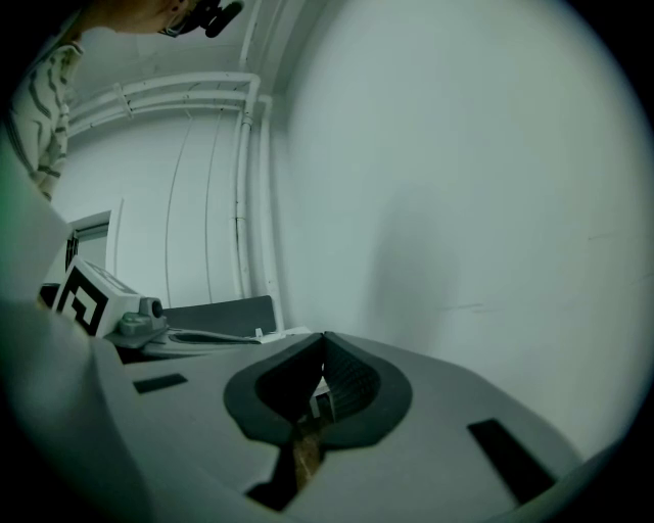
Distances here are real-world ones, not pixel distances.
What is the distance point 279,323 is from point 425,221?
997mm

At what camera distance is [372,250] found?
51.7 cm

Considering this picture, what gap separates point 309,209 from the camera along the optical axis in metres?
0.96

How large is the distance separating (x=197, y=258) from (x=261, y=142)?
1163 millimetres

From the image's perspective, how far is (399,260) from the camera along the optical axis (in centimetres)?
42.4

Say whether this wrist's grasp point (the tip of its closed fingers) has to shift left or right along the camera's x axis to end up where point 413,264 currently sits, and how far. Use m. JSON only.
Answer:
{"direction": "right", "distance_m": 0.243}

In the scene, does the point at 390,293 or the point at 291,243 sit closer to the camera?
the point at 390,293

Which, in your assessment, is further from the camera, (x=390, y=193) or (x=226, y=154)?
(x=226, y=154)

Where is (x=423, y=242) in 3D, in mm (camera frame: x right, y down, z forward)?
(247, -43, 350)

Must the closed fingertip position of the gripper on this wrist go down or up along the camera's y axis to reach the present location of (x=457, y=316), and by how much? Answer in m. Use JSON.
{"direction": "down", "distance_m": 0.077}

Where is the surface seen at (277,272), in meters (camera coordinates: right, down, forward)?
(-0.359, 0.095, 1.138)

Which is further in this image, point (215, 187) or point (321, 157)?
point (215, 187)

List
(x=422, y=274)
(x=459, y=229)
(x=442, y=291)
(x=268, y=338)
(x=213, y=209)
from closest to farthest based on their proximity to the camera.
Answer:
(x=459, y=229)
(x=442, y=291)
(x=422, y=274)
(x=268, y=338)
(x=213, y=209)

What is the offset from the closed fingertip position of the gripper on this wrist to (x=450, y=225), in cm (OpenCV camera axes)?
(28.5, -13.0, 18.0)

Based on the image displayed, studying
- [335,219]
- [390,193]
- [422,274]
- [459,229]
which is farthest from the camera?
[335,219]

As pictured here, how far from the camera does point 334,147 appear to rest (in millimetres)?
648

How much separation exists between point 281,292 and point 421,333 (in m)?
0.97

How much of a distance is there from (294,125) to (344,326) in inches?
64.04

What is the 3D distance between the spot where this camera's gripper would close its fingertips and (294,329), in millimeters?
989

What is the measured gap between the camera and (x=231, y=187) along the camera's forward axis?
1.01m

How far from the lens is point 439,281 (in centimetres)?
31.8

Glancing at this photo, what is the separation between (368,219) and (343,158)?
1.033ft

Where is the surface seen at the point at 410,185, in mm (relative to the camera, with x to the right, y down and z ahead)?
(228, -199, 361)

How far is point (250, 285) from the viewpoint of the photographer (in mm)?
1038

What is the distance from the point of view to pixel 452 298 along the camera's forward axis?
0.29m

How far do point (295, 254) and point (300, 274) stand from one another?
0.524ft

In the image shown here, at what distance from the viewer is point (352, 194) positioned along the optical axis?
0.58 metres
